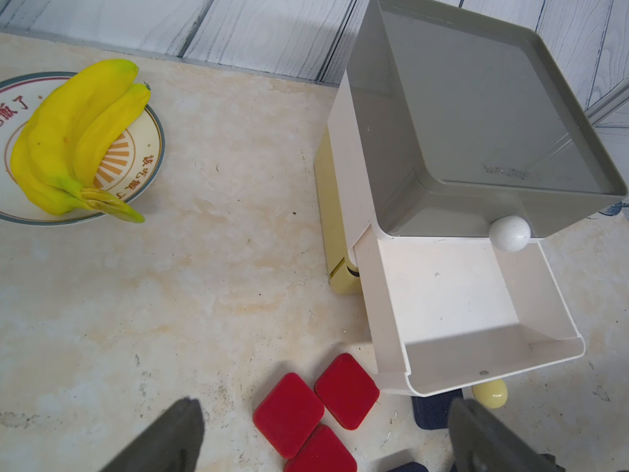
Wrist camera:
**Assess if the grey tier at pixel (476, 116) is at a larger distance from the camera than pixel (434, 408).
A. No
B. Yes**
A

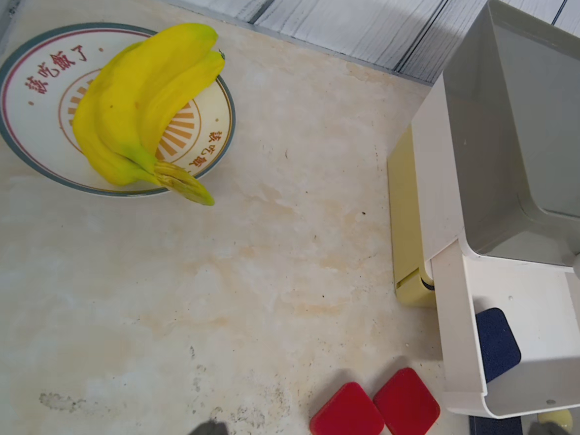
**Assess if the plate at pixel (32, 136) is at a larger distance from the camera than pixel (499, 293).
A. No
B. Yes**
B

